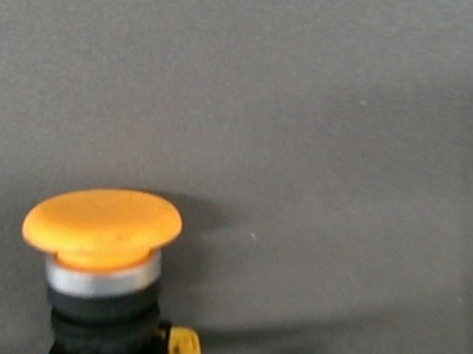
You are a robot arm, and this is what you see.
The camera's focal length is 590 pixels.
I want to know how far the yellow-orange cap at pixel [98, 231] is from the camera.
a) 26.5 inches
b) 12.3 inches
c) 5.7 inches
c) 5.7 inches
